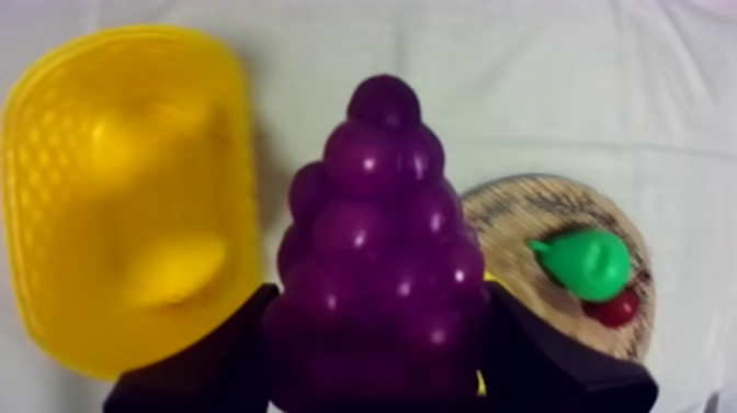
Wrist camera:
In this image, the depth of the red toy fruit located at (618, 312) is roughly 35 centimetres.
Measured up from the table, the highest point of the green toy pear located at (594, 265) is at 6 centimetres.
